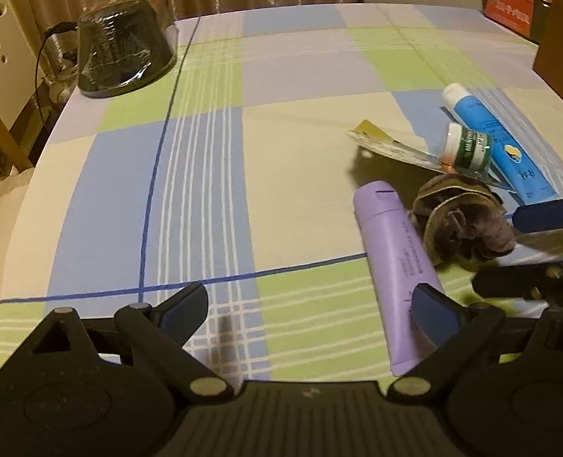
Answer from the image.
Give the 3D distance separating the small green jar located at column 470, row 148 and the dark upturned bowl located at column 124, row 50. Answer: Roughly 33.5 centimeters.
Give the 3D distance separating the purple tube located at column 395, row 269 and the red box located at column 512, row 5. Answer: Roughly 53.2 centimeters.
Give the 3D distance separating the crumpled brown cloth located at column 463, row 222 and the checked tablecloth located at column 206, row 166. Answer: Roughly 18.1 centimeters.
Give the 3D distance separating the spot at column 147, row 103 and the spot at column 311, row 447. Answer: Roughly 33.7 centimeters.
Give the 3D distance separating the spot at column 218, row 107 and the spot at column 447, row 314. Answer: Roughly 26.5 centimeters.
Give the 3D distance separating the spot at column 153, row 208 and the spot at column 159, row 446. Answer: Roughly 20.3 centimeters.
